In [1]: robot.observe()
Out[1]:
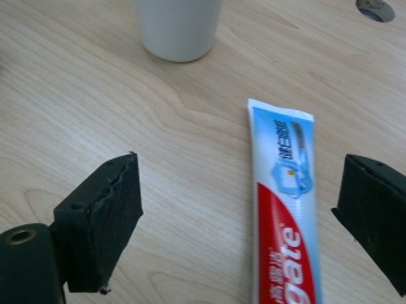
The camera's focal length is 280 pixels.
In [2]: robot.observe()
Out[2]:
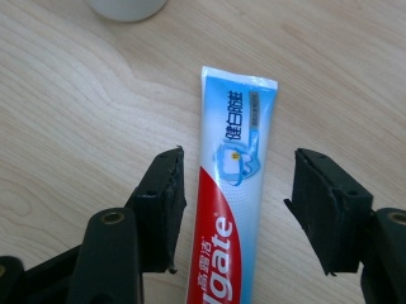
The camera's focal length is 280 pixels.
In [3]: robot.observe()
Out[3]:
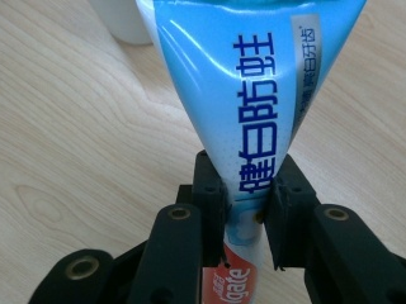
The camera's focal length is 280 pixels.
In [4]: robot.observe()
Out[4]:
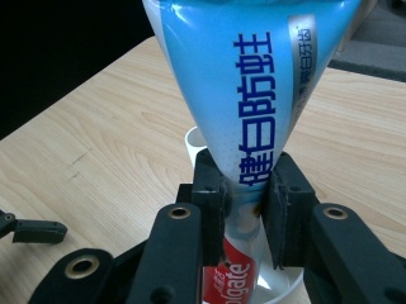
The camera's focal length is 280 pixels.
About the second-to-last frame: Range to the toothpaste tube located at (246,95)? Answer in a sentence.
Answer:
The camera sees the toothpaste tube located at (246,95) at a depth of 6.7 cm.
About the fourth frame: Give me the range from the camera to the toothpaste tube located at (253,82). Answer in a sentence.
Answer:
The camera sees the toothpaste tube located at (253,82) at a depth of 6.6 cm.
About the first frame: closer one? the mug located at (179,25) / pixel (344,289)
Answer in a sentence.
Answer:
Looking at the mug located at (179,25) and pixel (344,289), what sits nearer the lens is pixel (344,289).
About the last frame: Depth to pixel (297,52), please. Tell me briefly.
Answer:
From the lens, pixel (297,52) is about 6.4 cm away.
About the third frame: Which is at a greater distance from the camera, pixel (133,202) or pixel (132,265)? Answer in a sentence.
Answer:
From the camera's viewpoint, the farther of pixel (133,202) and pixel (132,265) is pixel (133,202).
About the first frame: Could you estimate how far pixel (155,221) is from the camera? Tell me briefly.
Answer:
The camera is separated from pixel (155,221) by 18.2 cm.
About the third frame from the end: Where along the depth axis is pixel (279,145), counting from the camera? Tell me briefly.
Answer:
Pixel (279,145) appears at a camera distance of 20.1 cm.
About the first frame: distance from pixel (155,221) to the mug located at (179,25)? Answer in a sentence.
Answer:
The vector from pixel (155,221) to the mug located at (179,25) has a length of 14.5 cm.
